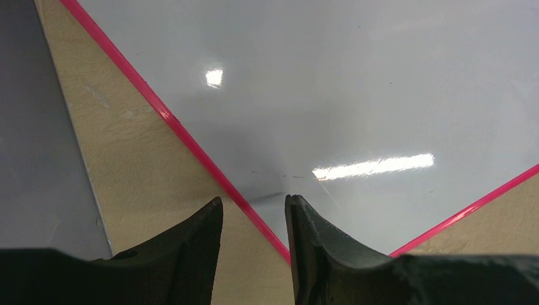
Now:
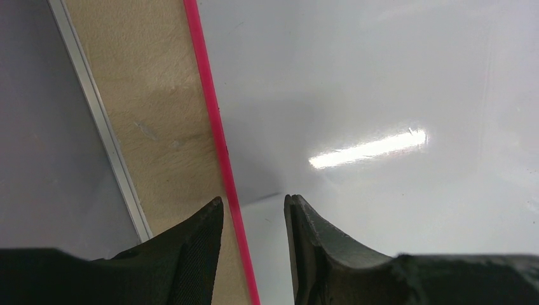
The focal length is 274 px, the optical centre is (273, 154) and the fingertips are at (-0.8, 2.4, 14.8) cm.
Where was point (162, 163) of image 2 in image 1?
[113, 133]
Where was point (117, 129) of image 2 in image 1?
[68, 92]
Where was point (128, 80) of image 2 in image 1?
[82, 42]
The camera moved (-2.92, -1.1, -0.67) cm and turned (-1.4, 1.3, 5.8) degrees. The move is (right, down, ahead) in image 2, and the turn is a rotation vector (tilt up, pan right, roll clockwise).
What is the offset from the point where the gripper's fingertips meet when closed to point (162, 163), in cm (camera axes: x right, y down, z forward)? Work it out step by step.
In image 1: (113, 133)
Lens distortion: small
With the camera's turn undone = (113, 133) rotated by (1.4, -1.3, -5.8) degrees = (103, 143)
Shift in x = 103 - 162 = -59 px
Pixels from centre = 103 - 273 = -170 px
Depth = (focal length * move right - pixels from centre * move ahead) / shift = (274 * (-2.92) - (-170) * (-0.67)) / (-59) = (-800.08 - 113.9) / (-59) = -913.98 / (-59) = 15.5 cm
Right of the camera = (x - centre x) * depth / focal length = (162 - 273) * 15.5 / 274 = -6.3 cm
Down from the camera = (y - centre y) * depth / focal length = (163 - 154) * 15.5 / 274 = 0.5 cm
From the fingertips = (right, down, depth) - fingertips = (-6.3, 0.5, 15.5) - (-0.8, 2.4, 14.8) = (-5.5, -1.9, 0.7) cm
If I closed now, would that point be between the fingertips? no
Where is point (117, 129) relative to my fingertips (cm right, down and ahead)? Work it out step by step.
In image 1: (68, 92)
Lens distortion: small
With the camera's turn undone = (68, 92) rotated by (1.4, -1.3, -5.8) degrees = (51, 106)
Shift in x = 51 - 117 = -66 px
Pixels from centre = 51 - 273 = -222 px
Depth = (focal length * move right - pixels from centre * move ahead) / shift = (274 * (-2.92) - (-222) * (-0.67)) / (-66) = (-800.08 - 148.74) / (-66) = -948.82 / (-66) = 14.4 cm
Right of the camera = (x - centre x) * depth / focal length = (117 - 273) * 14.4 / 274 = -8.2 cm
Down from the camera = (y - centre y) * depth / focal length = (129 - 154) * 14.4 / 274 = -1.3 cm
From the fingertips = (right, down, depth) - fingertips = (-8.2, -1.3, 14.4) - (-0.8, 2.4, 14.8) = (-7.4, -3.7, -0.4) cm
If I closed now, would that point be between the fingertips? no
